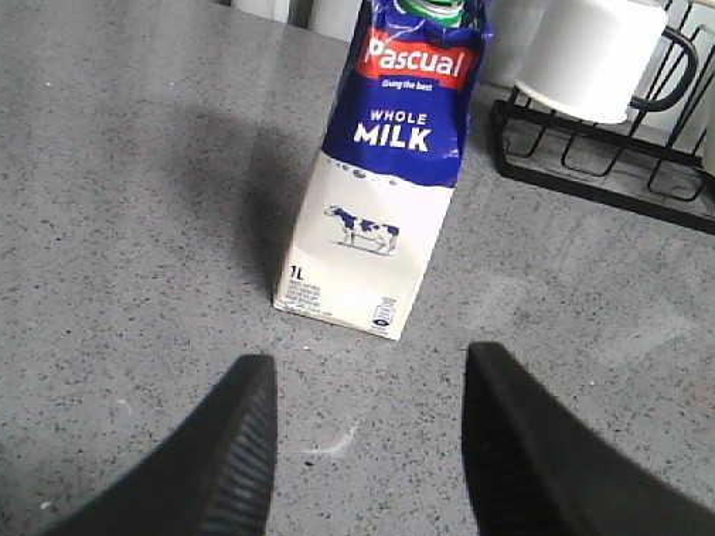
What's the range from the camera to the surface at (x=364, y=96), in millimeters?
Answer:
Maybe 295 millimeters.
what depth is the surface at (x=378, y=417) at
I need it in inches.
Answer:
Close to 13.7 inches.
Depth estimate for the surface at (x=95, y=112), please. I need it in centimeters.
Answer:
Somewhere near 49.1 centimeters.
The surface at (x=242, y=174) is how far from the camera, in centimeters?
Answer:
Its depth is about 47.7 centimeters.
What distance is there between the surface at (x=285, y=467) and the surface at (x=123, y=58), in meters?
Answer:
Roughly 0.387 meters in a straight line.
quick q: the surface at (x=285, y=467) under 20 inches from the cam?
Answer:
Yes
